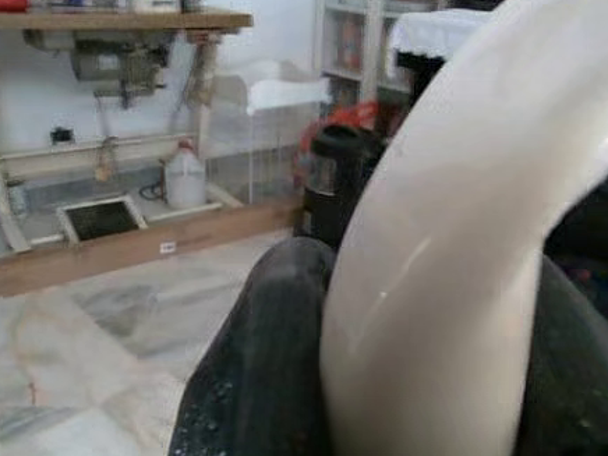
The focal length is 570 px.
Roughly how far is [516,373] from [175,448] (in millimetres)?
38

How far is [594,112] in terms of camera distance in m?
0.068

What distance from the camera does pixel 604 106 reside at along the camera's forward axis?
0.068 metres

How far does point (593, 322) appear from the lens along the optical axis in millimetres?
68

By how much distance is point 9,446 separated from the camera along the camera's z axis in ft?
3.357

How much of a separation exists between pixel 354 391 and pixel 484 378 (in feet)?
0.044

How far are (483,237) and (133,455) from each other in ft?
3.546

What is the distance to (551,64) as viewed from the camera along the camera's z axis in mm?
71

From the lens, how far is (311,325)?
0.065m

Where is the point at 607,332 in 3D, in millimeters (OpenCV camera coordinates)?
(37, 13, 68)

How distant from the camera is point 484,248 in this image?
0.229ft

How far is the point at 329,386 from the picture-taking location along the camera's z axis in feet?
0.197

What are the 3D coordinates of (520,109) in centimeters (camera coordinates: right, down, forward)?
(2.7, -1.5, 7.1)

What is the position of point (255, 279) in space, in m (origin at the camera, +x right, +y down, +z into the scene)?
(-0.007, 0.007, 0.078)

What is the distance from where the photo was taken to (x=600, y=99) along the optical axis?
6.8 cm
